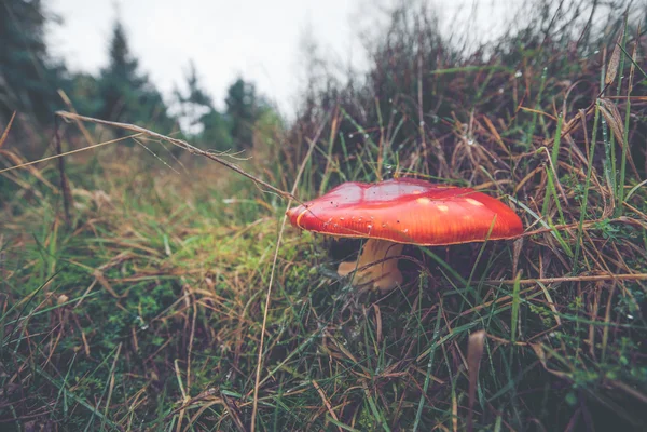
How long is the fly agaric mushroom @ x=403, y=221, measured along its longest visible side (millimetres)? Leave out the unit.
130
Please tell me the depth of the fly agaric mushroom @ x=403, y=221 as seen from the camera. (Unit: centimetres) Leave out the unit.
19.5
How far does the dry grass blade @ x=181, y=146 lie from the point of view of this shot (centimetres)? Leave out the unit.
20.4
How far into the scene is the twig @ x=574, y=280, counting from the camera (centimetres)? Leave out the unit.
19.9
